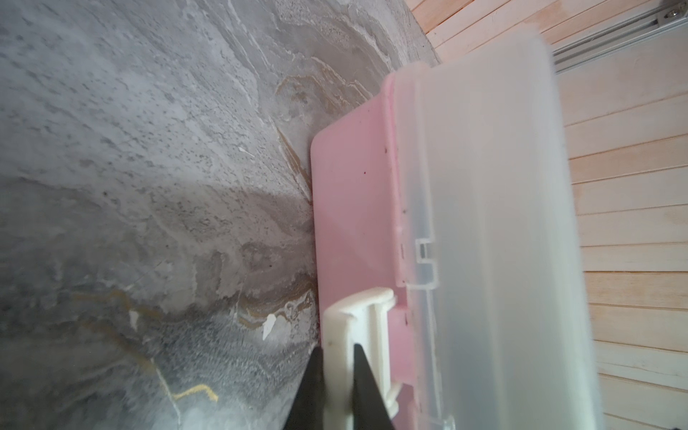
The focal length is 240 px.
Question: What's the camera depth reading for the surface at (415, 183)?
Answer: 0.114 meters

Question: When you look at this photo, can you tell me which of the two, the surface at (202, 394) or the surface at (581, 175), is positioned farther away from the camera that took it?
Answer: the surface at (581, 175)

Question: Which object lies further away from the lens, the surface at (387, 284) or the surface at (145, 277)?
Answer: the surface at (387, 284)

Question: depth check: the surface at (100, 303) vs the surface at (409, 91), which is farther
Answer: the surface at (409, 91)

